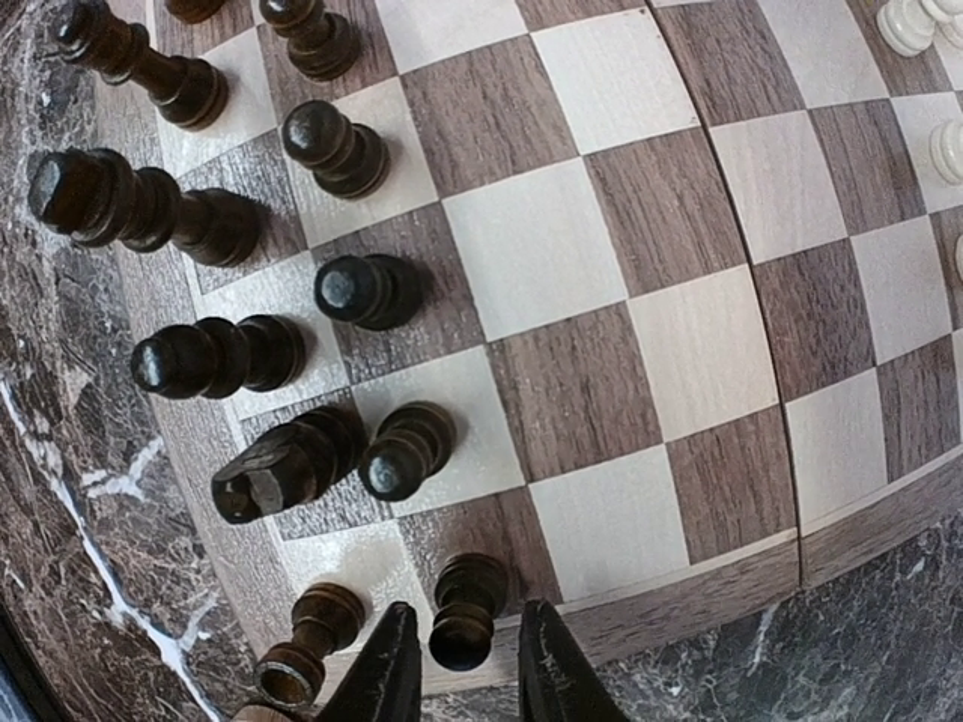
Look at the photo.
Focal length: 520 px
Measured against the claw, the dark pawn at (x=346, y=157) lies left.
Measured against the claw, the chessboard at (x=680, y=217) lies right.
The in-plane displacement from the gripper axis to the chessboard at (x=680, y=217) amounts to 4 cm right and 7 cm up.
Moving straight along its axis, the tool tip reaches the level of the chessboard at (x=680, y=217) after 4 cm.
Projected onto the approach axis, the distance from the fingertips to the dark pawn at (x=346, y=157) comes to 3 cm.
